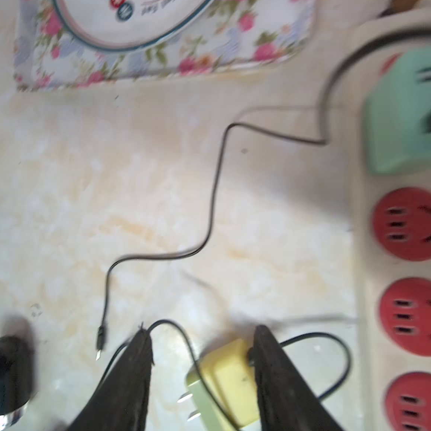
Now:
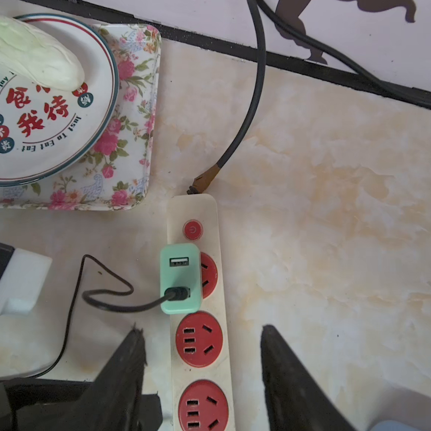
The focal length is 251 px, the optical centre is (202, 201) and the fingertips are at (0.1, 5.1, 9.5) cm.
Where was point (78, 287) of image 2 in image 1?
[219, 169]
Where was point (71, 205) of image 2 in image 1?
[205, 69]
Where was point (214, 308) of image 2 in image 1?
out of view
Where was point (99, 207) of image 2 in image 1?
[241, 65]
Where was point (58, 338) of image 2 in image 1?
[203, 221]
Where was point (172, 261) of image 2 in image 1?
[422, 76]
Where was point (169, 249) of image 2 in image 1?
[414, 57]
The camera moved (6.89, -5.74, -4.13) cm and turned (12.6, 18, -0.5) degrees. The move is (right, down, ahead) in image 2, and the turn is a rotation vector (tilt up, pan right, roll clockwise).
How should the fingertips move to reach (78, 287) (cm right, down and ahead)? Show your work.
In image 1: (219, 169)
Lens distortion: small, but non-square pixels can throw off triangulation
Depth by eye: about 23.7 cm
Right of the camera: about -11.7 cm
Down from the camera: about 7.7 cm
Offset = (right, down, depth) - fingertips = (-11.7, 7.7, 23.7) - (0.1, 5.1, 9.5) = (-11.8, 2.6, 14.2) cm
Would the fingertips close on that exact spot? no
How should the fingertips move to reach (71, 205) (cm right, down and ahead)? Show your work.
In image 1: (205, 69)
Lens distortion: small, but non-square pixels can throw off triangulation
Depth by eye: about 24.7 cm
Right of the camera = (x - centre x) * depth / focal length = (71 - 202) * 24.7 / 251 = -12.9 cm
Down from the camera = (y - centre y) * depth / focal length = (205 - 201) * 24.7 / 251 = 0.4 cm
Offset = (right, down, depth) - fingertips = (-12.9, 0.4, 24.7) - (0.1, 5.1, 9.5) = (-13.0, -4.7, 15.2) cm
Would the fingertips close on that exact spot? no
